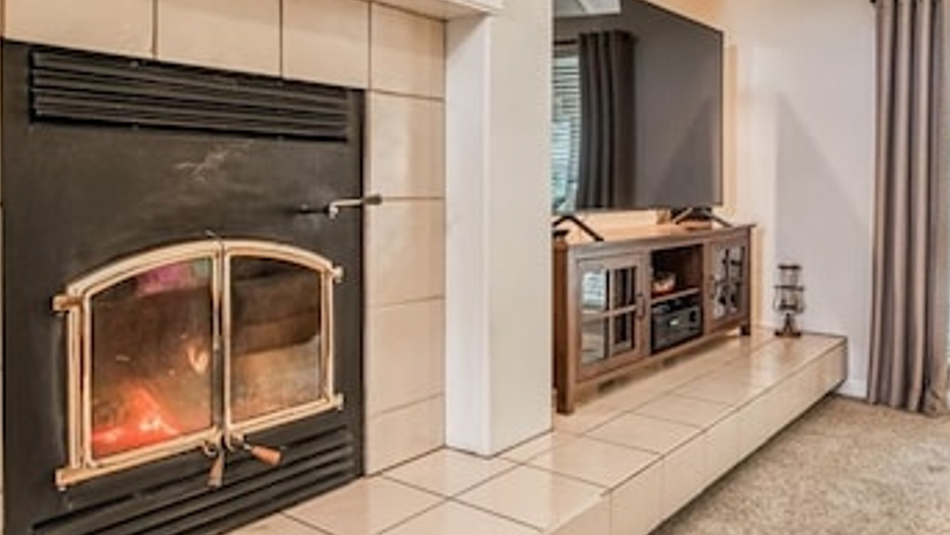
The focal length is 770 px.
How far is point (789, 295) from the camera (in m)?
3.783
